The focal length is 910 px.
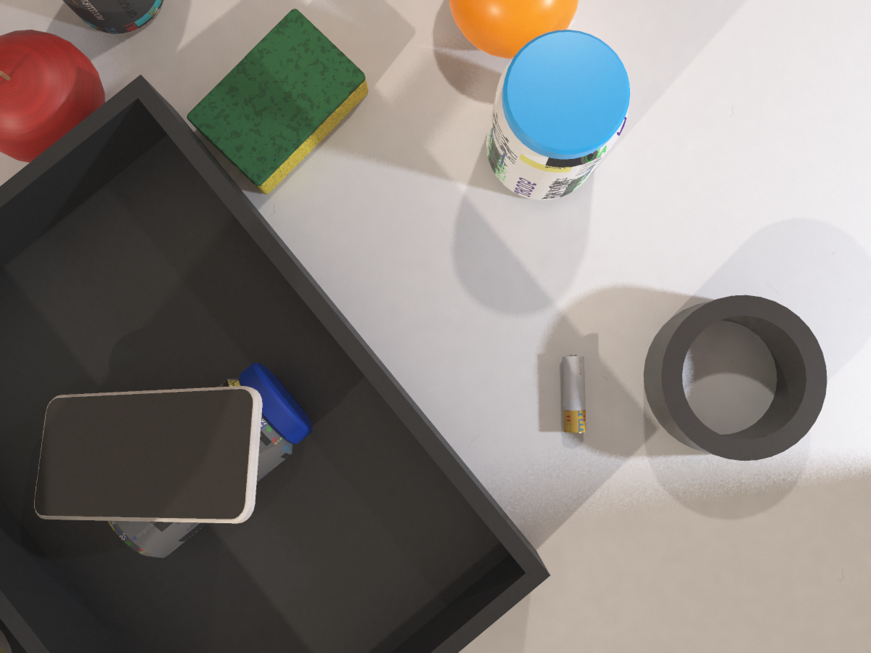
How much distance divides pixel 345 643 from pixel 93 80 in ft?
1.29

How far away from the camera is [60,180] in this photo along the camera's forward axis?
0.56 metres

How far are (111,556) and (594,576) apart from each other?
12.49 inches

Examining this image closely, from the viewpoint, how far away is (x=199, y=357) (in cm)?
60.1

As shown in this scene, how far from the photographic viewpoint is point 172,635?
592 mm

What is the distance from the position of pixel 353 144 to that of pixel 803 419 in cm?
33.7

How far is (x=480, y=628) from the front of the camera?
1.709 ft

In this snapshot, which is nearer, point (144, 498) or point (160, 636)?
point (144, 498)

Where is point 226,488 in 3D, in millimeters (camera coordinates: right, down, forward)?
(-115, 89, 498)

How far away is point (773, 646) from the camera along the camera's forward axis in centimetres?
59.4

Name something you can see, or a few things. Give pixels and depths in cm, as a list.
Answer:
- battery [574,394]: 58.9 cm

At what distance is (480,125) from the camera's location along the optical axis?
2.009ft

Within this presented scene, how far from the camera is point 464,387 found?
1.979 feet

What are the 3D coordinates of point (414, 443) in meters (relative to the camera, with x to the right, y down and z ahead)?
(-0.014, 0.077, 0.598)

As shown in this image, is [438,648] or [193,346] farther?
[193,346]

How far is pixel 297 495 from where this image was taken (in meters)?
0.60

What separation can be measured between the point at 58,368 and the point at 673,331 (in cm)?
40.0

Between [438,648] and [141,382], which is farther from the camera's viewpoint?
[141,382]
